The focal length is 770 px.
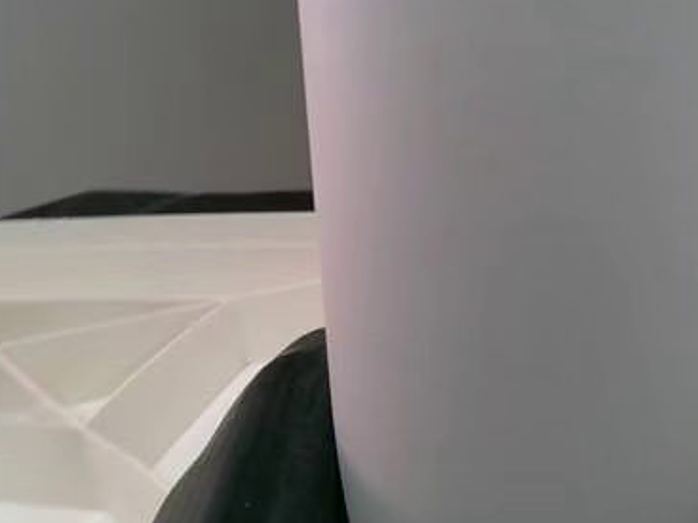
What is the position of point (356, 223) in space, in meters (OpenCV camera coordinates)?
(0.001, -0.003, 0.061)

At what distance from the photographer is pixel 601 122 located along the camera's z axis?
0.053 metres

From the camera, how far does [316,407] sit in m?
0.070

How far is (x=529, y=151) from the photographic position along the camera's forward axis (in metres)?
0.054

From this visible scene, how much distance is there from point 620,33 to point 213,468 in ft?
0.151

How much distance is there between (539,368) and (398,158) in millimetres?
19

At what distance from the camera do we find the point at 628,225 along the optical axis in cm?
5.4

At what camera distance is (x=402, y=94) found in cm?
5.7

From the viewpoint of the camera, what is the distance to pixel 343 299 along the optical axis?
2.51 inches

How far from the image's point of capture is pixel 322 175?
6.4 cm

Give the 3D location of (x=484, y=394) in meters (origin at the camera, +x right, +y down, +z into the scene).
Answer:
(0.010, 0.010, 0.057)

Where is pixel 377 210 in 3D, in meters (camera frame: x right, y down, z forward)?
(0.002, -0.004, 0.059)

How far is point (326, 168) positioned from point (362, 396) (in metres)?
0.019

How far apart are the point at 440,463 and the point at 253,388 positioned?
0.87 inches

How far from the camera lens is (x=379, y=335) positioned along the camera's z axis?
6.1 centimetres

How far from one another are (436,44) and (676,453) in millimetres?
36

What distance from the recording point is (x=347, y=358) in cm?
6.4
